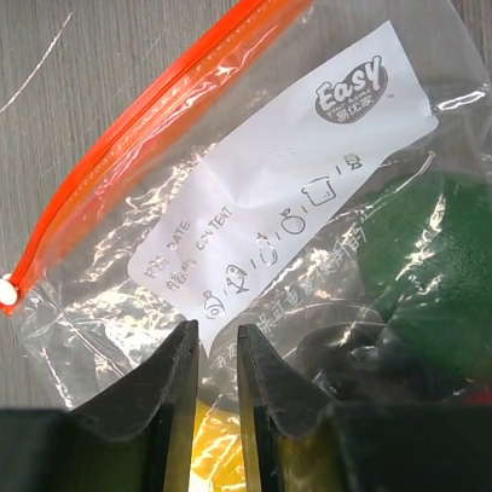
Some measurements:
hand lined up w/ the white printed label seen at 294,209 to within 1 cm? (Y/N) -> N
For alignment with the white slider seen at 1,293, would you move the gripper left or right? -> left
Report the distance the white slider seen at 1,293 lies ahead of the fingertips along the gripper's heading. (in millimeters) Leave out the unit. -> 78
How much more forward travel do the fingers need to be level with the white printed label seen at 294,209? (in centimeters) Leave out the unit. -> 4.7
